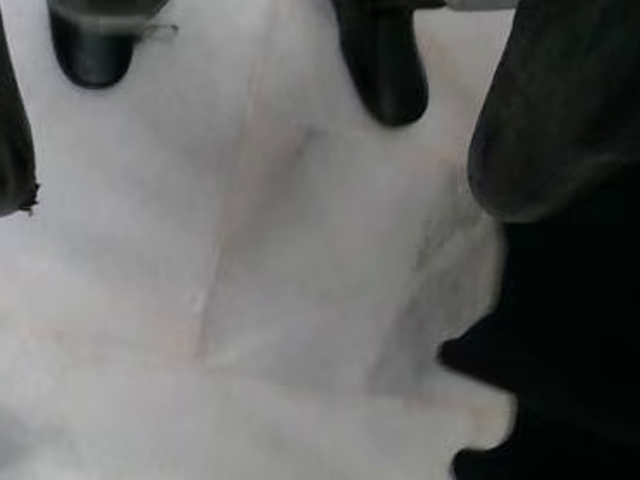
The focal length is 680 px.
Distance from camera to the surface at (527, 4): does it exceed 5 in? -> No.
Find the distance between the surface at (92, 436) and the camera. In inches, please. A rough figure will do. Leave out the unit. -> 23
Estimate the true distance between the surface at (346, 331) and the surface at (45, 336). In inches, please. A rough figure will do. Leave out the unit. -> 11
